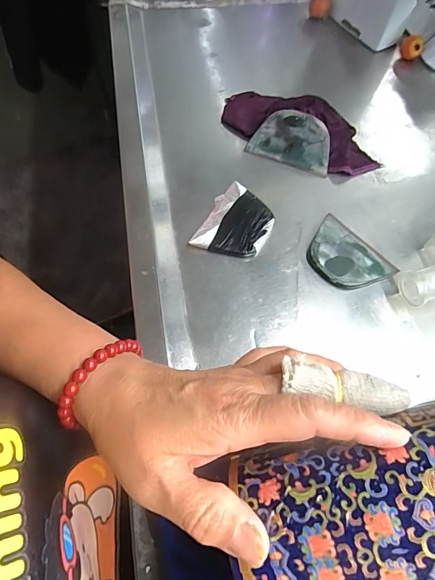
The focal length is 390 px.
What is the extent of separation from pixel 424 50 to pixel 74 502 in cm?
63.8

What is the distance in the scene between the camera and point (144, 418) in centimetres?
18.7

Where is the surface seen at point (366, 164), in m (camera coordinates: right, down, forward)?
(0.163, -0.137, 0.424)

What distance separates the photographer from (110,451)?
7.32 inches

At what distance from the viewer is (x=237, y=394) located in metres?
0.191

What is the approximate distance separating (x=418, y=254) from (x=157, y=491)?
0.337 m

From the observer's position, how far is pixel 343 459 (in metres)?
0.182

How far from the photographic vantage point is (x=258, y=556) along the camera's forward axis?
161 millimetres

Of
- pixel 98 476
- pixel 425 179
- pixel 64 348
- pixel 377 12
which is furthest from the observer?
pixel 377 12

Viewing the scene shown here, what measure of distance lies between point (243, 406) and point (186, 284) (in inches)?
7.04

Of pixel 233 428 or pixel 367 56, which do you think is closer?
pixel 233 428

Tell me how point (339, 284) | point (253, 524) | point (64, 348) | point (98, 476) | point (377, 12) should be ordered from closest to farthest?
point (253, 524), point (64, 348), point (98, 476), point (339, 284), point (377, 12)

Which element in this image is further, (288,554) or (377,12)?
(377,12)

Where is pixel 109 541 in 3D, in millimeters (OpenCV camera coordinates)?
(-74, 173, 269)

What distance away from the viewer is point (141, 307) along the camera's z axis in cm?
33.1

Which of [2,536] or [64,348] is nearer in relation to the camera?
[2,536]

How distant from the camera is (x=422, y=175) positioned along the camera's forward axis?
0.433 meters

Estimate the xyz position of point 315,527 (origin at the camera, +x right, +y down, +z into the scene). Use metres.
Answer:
(0.042, 0.102, 0.168)

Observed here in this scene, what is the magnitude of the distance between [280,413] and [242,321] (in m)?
0.161

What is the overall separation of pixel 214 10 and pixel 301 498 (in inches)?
24.66

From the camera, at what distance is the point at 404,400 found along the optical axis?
0.201 meters

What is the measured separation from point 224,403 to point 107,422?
6.0 cm

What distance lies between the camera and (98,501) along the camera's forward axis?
10.26 inches
